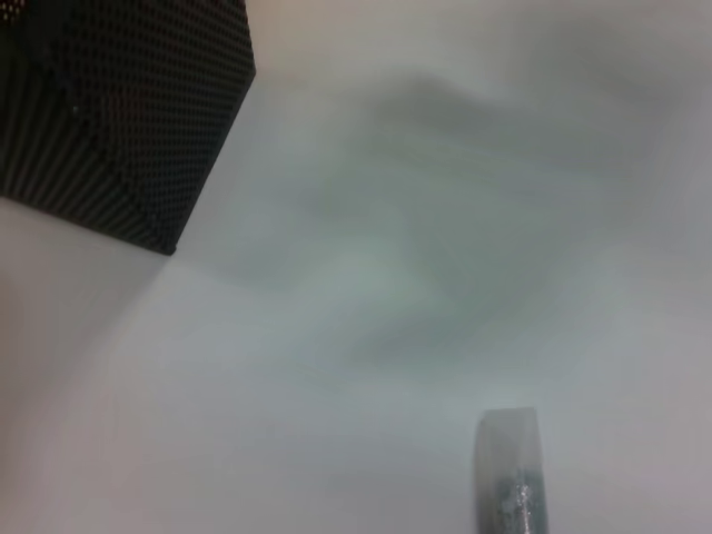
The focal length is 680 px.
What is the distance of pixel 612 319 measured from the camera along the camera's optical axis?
0.210 m

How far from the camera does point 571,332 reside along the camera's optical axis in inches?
8.20

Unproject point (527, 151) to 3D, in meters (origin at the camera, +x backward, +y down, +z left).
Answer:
(-0.226, -0.039, -0.060)

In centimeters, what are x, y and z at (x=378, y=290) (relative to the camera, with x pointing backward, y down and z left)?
(-21.1, 0.6, -0.9)

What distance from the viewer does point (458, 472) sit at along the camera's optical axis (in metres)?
0.195

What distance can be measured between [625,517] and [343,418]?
84 millimetres

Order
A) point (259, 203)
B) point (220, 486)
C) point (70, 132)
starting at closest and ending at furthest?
point (70, 132) → point (220, 486) → point (259, 203)

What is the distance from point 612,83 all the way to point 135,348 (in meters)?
0.180

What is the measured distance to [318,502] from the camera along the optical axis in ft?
0.630

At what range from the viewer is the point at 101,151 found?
146 mm

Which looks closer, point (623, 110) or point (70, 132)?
point (70, 132)

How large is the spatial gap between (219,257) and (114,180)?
0.059m

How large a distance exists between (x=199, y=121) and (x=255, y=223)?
1.49 inches

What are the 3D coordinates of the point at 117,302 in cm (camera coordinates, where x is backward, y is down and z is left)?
(-20.9, 1.0, 7.1)

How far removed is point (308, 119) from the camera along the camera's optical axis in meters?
0.229

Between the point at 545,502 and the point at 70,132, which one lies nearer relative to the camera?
the point at 70,132

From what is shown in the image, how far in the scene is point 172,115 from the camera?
174mm

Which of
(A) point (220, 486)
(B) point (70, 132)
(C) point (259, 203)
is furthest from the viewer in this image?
(C) point (259, 203)

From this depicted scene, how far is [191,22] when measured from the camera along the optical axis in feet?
0.541

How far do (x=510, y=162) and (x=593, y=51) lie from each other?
2.11 inches

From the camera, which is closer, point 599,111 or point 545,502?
point 545,502

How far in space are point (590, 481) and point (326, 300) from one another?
0.092 m

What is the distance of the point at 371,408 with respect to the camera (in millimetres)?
200
